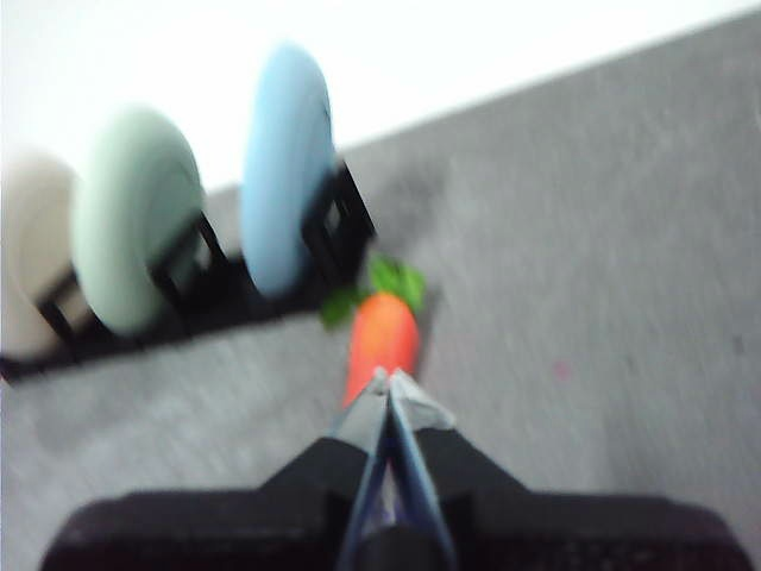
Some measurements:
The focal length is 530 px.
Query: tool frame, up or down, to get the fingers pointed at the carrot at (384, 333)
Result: down
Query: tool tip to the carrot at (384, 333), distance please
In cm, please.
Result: 20.7
